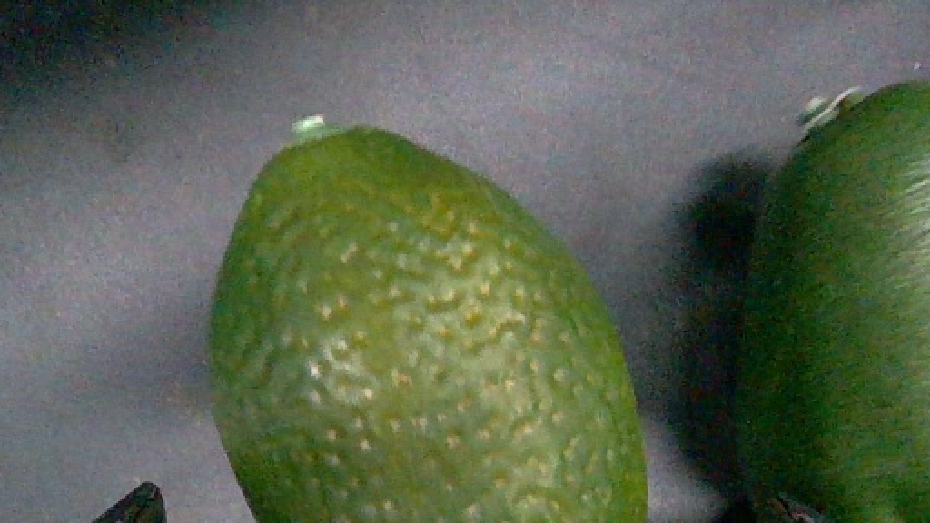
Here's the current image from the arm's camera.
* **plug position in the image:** no plug visible
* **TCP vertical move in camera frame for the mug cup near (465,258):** not in this picture
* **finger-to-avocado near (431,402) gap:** 3 cm
